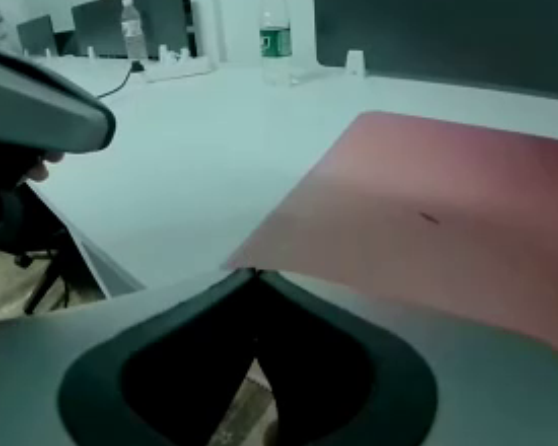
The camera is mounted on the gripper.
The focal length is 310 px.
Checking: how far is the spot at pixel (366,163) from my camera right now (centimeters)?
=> 33.2 cm
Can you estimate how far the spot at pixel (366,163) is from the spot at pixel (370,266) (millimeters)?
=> 144 mm
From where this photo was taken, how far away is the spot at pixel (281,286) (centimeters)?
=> 10.8 cm
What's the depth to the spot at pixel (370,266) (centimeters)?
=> 23.0 cm
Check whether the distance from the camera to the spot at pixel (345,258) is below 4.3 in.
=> No
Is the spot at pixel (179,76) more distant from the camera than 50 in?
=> No
